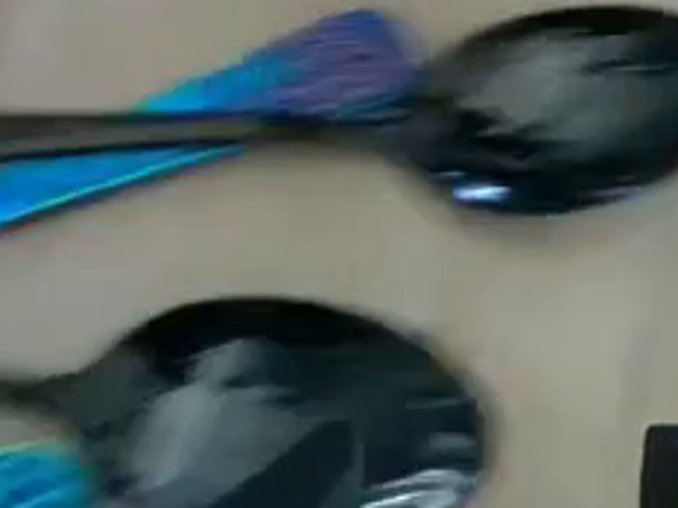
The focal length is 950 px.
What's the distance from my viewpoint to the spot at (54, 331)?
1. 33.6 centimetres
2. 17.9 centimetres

2

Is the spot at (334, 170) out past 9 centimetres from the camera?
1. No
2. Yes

2

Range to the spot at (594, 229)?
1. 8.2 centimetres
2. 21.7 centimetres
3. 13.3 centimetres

2

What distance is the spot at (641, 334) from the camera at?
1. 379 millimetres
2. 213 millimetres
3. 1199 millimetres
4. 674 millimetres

2

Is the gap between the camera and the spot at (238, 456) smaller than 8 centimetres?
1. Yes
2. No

2

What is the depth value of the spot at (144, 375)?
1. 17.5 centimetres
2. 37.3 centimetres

1

